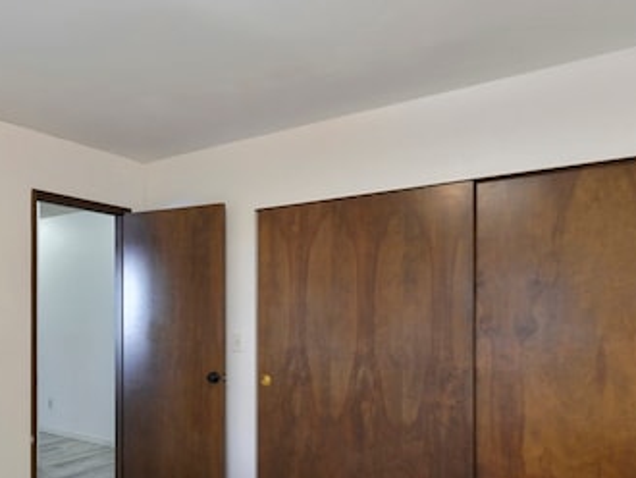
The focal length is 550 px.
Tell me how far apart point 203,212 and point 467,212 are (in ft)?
4.96

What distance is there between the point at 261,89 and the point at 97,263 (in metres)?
3.15

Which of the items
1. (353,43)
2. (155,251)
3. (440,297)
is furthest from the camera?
(155,251)

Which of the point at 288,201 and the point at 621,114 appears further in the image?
the point at 288,201

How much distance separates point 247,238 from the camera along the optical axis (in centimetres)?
340

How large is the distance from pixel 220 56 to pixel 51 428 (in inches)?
182

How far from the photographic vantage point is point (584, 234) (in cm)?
261

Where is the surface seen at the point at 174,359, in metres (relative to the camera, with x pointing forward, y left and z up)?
(3.36, 0.93, -0.77)

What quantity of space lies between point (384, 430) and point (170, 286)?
158cm

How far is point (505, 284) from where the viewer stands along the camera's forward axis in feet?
8.93

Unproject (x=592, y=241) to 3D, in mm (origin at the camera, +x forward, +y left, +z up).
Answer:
(2594, -1099, -41)

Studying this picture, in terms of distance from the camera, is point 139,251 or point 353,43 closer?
point 353,43

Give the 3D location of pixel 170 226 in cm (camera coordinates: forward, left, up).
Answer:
(349, 97, 8)

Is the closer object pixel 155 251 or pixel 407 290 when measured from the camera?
pixel 407 290

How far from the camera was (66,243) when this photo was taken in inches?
211

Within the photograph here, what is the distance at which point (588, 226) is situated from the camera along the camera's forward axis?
262 centimetres

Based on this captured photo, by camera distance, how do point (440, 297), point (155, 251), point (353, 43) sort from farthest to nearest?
point (155, 251) → point (440, 297) → point (353, 43)

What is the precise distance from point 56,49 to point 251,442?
2.34 metres

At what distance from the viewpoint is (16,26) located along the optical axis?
198 cm

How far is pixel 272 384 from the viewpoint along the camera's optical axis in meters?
3.16

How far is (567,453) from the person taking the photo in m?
2.51

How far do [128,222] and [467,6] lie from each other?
7.75 ft

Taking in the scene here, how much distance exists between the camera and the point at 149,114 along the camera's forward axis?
2.94 metres
